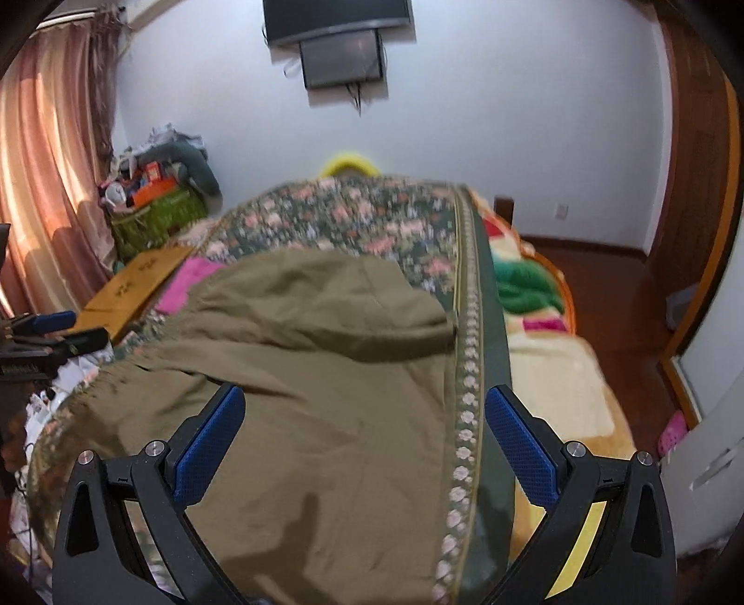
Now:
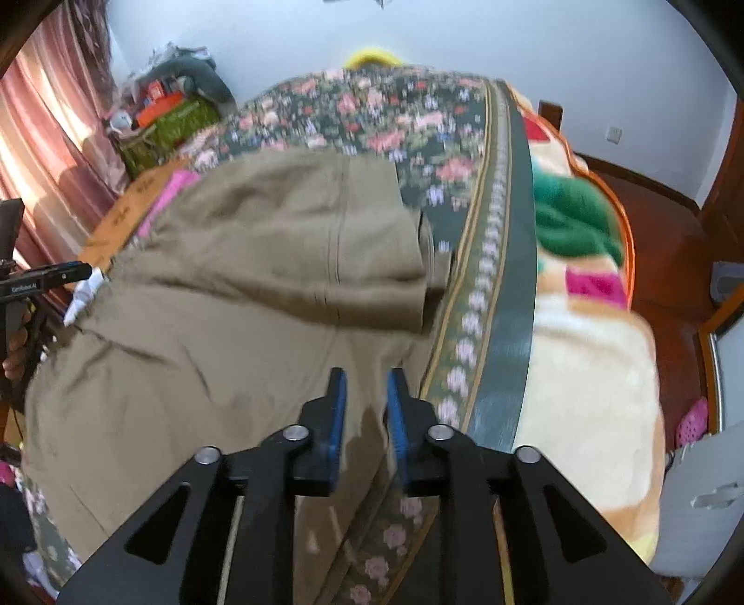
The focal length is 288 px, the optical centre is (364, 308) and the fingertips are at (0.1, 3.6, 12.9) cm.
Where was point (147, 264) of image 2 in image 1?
[211, 322]
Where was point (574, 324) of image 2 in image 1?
[531, 343]
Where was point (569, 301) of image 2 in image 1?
[527, 334]
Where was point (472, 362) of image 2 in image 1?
[476, 371]
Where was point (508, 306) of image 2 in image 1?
[491, 342]
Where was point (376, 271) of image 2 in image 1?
[418, 321]
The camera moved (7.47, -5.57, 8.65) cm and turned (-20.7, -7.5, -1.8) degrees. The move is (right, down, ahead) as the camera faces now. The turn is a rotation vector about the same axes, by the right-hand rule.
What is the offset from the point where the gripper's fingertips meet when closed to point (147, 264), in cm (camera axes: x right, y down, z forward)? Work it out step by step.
In image 1: (211, 322)
Lens distortion: too large to triangulate
Depth ≈ 23.3 cm
Right of the camera ≈ -22.4 cm
Down from the camera ≈ -4.6 cm
Offset = (right, down, depth) - fingertips = (-22.4, -4.6, 23.3) - (0.1, 3.6, 12.9) = (-22.5, -8.2, 10.4) cm
Between the fingers? no
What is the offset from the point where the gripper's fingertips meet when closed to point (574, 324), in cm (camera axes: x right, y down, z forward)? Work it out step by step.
In image 1: (531, 343)
Lens distortion: too large to triangulate
Depth ≈ 13.8 cm
Right of the camera ≈ 12.5 cm
Down from the camera ≈ 0.9 cm
Offset = (right, down, depth) - fingertips = (12.5, 0.9, 13.8) - (0.1, 3.6, 12.9) = (12.4, -2.7, 0.9) cm
Between the fingers? no
